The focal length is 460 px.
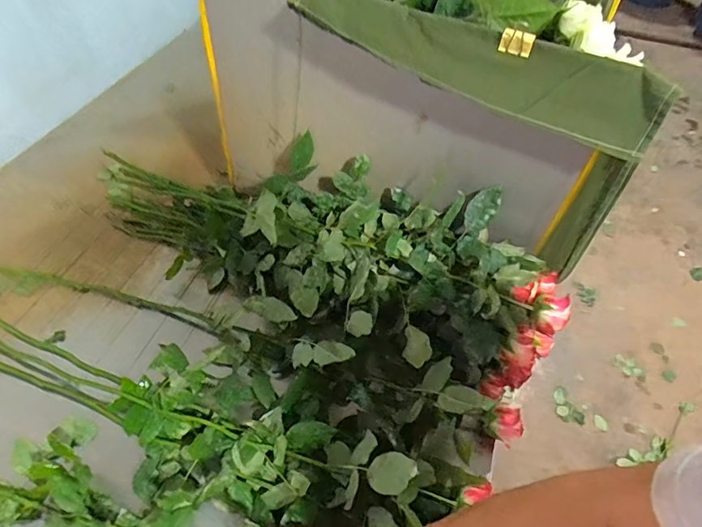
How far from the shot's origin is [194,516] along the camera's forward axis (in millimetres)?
523

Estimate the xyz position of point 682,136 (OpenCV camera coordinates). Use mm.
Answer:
(1435, -550, 1999)

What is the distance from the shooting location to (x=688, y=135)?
2.013 m

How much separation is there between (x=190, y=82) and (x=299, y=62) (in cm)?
59.5

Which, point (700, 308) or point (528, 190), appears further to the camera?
point (700, 308)

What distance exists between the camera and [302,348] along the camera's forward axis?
60.2cm

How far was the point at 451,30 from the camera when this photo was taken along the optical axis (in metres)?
0.487

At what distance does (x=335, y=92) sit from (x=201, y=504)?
524mm

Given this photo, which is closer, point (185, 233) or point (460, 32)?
point (460, 32)

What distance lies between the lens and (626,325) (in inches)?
60.73

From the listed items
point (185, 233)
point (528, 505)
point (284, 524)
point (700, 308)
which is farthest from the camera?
point (700, 308)

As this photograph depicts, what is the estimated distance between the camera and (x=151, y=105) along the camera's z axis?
40.33 inches

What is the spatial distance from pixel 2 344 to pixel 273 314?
0.371 m

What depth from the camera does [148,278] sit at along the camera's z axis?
72.9 cm

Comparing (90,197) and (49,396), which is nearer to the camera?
(49,396)

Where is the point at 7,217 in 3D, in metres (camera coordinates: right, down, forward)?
(-0.579, -0.077, 0.778)

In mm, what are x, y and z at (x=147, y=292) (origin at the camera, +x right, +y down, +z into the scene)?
(-314, 44, 710)

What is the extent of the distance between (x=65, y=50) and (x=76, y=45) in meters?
0.034

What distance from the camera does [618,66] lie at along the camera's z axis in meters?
0.444

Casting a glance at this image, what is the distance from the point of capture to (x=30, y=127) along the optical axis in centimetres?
103.8

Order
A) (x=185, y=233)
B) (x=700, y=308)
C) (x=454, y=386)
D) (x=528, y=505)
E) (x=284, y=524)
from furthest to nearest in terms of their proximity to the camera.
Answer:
(x=700, y=308), (x=185, y=233), (x=454, y=386), (x=284, y=524), (x=528, y=505)

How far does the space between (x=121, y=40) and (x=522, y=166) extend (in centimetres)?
113.9

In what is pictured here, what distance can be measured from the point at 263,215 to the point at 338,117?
0.549 ft
